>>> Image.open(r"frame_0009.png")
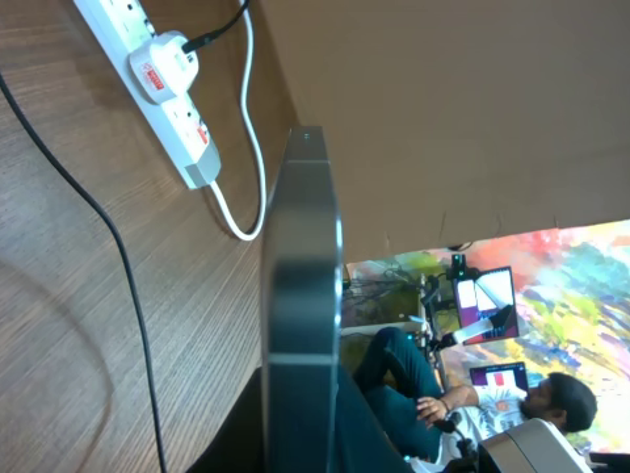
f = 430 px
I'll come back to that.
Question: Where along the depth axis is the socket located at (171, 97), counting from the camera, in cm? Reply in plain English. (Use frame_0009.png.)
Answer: About 37.6 cm.

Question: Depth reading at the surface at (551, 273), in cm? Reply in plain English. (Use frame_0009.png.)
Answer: 262.5 cm or so.

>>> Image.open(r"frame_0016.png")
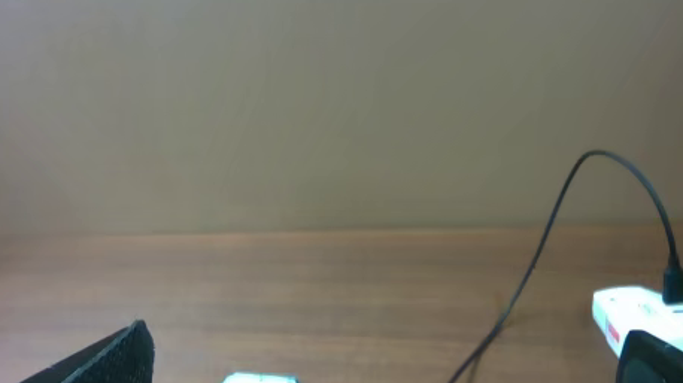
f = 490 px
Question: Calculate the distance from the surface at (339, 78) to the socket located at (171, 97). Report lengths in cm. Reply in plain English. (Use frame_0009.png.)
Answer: My estimate is 48.8 cm.

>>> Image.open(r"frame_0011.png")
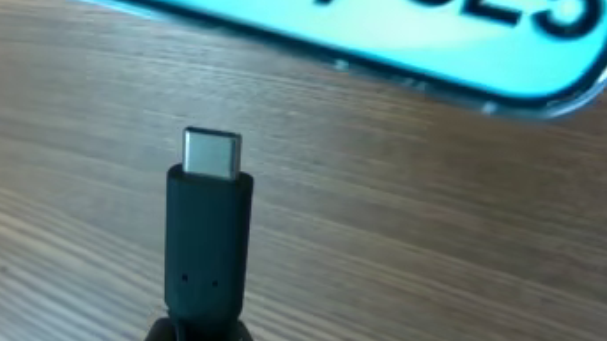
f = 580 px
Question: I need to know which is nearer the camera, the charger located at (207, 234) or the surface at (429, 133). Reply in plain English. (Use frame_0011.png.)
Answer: Should be the charger located at (207, 234).

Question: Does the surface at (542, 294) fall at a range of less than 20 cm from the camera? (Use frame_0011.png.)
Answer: no

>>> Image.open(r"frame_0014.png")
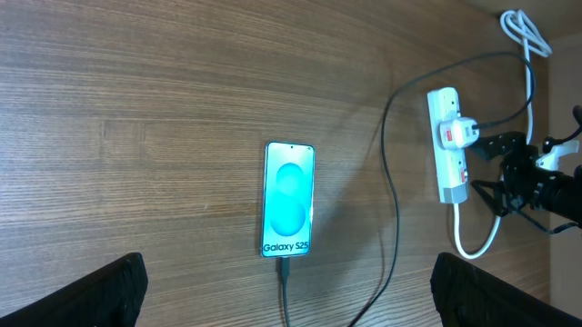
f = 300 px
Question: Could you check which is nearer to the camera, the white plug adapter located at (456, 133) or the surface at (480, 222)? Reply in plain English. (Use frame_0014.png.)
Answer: Looks like the white plug adapter located at (456, 133).

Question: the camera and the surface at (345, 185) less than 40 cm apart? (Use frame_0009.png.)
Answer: no

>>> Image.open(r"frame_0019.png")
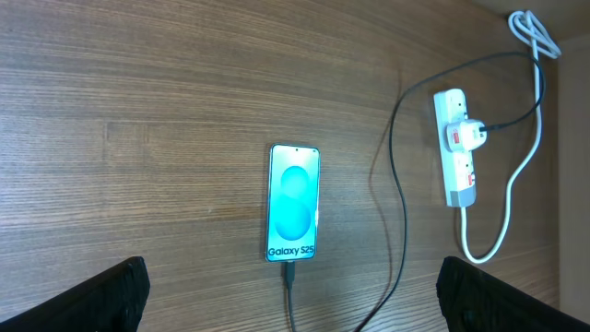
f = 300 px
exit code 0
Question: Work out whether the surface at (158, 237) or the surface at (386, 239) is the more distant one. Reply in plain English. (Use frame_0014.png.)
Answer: The surface at (386, 239) is farther.

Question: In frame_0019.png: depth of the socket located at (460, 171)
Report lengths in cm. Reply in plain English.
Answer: About 51.6 cm.

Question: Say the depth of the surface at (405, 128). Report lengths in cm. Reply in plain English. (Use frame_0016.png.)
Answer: It's about 62.0 cm away.

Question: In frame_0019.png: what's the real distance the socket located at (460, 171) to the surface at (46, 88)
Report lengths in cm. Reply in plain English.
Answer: Roughly 57.7 cm.

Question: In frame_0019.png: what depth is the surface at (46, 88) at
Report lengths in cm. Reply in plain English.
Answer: That's 27.4 cm.

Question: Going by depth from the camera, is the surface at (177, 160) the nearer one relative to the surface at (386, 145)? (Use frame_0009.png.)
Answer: yes

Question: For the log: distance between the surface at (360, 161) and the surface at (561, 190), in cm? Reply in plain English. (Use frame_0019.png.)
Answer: approx 64.6 cm

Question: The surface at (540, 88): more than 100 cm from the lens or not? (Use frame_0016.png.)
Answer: no

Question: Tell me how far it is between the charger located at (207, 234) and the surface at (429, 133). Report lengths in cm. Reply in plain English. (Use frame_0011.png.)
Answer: About 19.8 cm, straight-line.

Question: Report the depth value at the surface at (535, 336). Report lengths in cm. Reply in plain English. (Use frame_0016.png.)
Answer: The depth is 41.4 cm.

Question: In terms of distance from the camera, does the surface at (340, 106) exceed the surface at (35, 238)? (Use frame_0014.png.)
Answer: yes

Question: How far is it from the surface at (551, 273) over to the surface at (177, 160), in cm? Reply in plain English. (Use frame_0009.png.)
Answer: Around 271.9 cm, point to point.

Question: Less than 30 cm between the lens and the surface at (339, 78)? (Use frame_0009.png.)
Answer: no

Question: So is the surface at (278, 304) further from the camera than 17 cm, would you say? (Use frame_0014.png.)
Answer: yes

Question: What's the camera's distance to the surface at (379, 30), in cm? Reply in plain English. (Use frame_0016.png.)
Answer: The camera is 58.3 cm from the surface at (379, 30).

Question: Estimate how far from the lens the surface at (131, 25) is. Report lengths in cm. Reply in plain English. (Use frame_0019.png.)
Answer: The surface at (131, 25) sits about 30.7 cm away.

